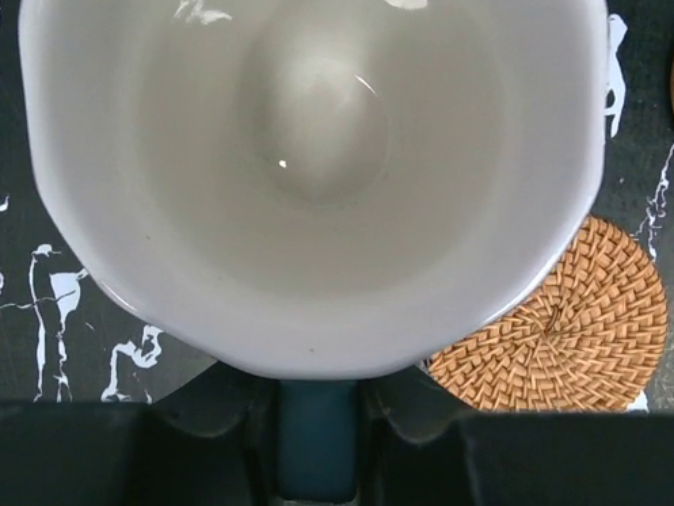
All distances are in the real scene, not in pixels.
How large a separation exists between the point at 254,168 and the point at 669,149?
0.590 feet

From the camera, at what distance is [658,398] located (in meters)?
0.228

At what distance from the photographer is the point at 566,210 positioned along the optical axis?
7.7 cm

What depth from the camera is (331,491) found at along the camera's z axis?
0.097 m

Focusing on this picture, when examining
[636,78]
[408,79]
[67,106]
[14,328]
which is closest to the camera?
[67,106]

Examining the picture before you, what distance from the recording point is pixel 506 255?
0.270 ft

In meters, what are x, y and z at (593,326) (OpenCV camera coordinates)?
(0.104, 0.030, 0.217)

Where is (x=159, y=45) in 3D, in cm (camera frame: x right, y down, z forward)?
(-3.0, -3.5, 8.8)

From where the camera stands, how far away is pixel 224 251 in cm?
9.5

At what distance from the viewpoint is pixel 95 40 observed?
7.9 centimetres

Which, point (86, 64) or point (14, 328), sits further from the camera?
point (14, 328)

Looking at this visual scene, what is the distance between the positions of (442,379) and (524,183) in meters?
0.156

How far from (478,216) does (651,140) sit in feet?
0.535

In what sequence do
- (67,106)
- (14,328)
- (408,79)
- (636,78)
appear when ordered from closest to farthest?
(67,106) < (408,79) < (636,78) < (14,328)

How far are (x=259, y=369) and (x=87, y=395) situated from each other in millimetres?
189

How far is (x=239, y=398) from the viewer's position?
8.2 centimetres

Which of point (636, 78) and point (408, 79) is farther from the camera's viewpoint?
point (636, 78)

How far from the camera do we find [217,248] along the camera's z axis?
0.311 feet

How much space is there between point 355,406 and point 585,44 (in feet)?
0.227

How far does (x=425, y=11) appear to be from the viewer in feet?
0.299

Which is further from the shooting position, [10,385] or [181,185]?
[10,385]

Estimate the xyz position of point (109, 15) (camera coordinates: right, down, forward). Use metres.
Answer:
(-0.035, -0.036, 0.079)
